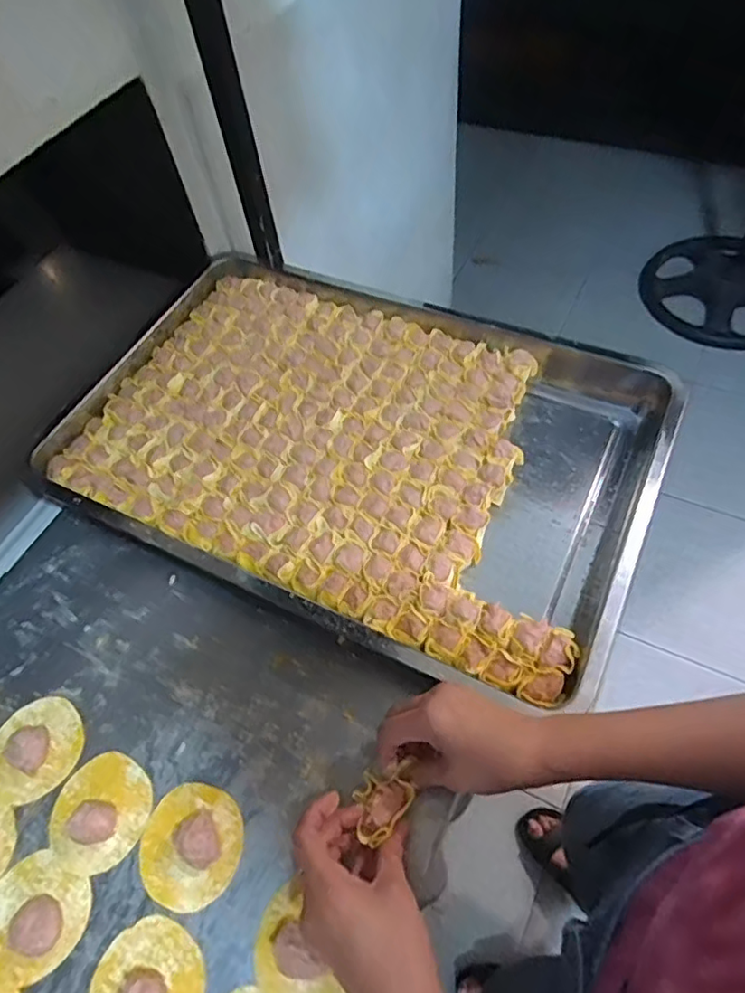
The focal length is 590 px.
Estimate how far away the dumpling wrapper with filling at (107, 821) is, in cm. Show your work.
Edge pixels: (132, 759), (63, 864)
Physical size ≈ 9.8 cm
Size in pixels = √((132 − 63)² + (864 − 759)²) = 126 px
Depth = focal length × physical size / size in pixels = 590 × 9.8 / 126 = 45.9 cm
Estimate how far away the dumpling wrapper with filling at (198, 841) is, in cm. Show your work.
Edge pixels: (191, 783), (191, 914)
Physical size ≈ 9.9 cm
Size in pixels = 914 − 783 = 131 px
Depth = focal length × physical size / size in pixels = 590 × 9.9 / 131 = 44.6 cm
